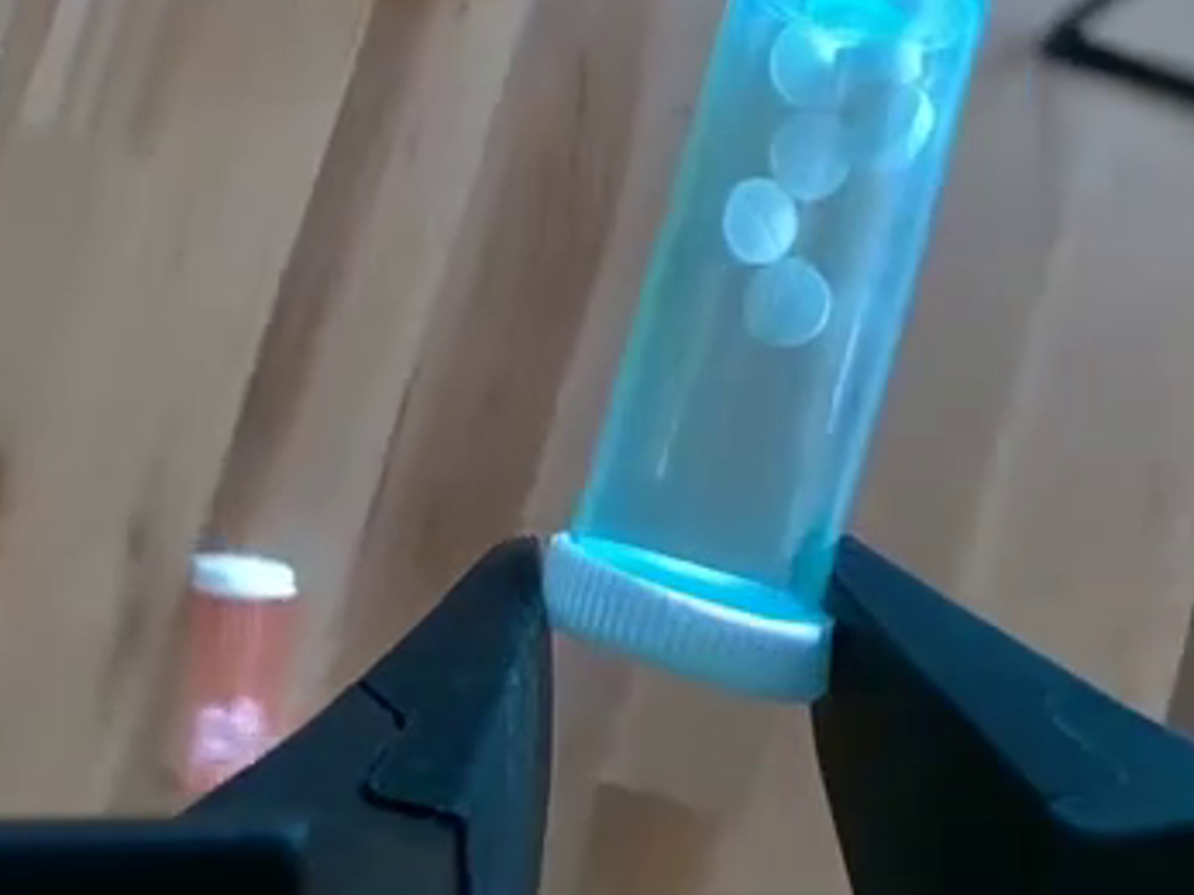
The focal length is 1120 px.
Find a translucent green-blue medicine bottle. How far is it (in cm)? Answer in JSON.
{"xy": [782, 287], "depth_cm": 10.5}
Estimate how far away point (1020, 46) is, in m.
0.351
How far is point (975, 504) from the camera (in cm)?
34.4
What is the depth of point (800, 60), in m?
0.109
